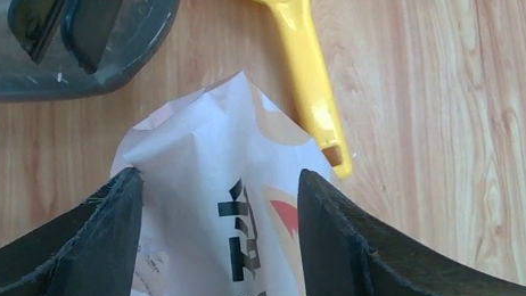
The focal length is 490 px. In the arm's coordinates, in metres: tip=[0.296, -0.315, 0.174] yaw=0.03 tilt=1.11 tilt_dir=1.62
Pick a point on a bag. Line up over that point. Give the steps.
Bag: pixel (220, 153)
Where the gripper would land: (219, 180)
Gap right in the image ≈ 0.001 m
Gap up in the image ≈ 0.005 m
Image right, in the arm's axes = (cos(yaw), sin(yaw)) = (cos(0.03), sin(0.03)) = (1.000, 0.030)
Image up, in the arm's axes = (-sin(yaw), cos(yaw)) = (-0.030, 1.000)
Move = gap right · image right + gap up · image up = 0.001 · (1.000, 0.030) + 0.005 · (-0.030, 1.000) = (0.001, 0.005) m
Goal = tip + move = (0.296, -0.315) + (0.001, 0.005) = (0.297, -0.310) m
Distance to move = √(0.001² + 0.005²) = 0.005 m
Lined up already (within 0.02 m)? 0.005 < 0.02, so yes
